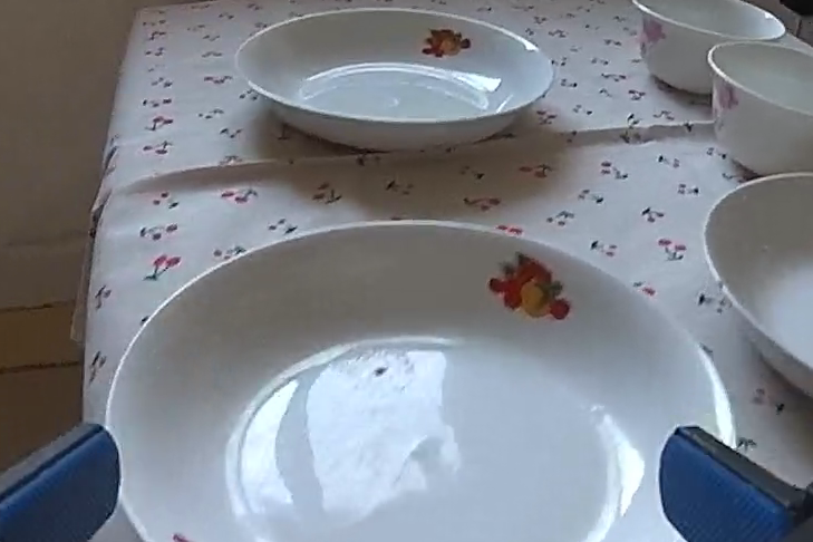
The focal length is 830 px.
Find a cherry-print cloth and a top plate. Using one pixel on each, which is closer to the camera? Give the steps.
Cherry-print cloth: pixel (613, 174), depth ≈ 42.4 cm
Top plate: pixel (385, 78), depth ≈ 51.6 cm
Depths: 42.4 < 51.6
Closer: cherry-print cloth
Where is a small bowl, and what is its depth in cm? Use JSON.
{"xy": [768, 113], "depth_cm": 38.8}
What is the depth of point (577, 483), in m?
0.24
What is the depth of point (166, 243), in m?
0.35
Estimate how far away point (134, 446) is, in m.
0.22
